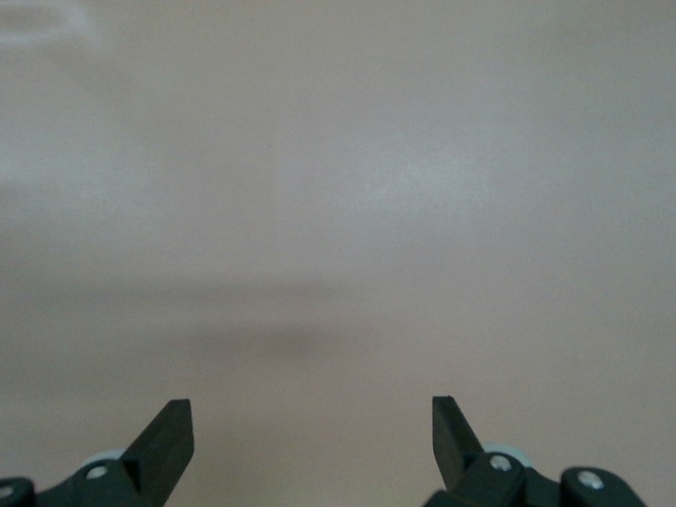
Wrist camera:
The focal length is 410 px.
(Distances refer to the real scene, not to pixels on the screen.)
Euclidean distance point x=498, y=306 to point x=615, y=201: 24.1 cm
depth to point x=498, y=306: 64.6 cm
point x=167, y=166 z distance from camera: 64.4 cm
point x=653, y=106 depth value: 61.2 cm
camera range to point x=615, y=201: 62.6 cm
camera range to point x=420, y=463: 67.1 cm
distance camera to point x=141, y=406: 67.8 cm
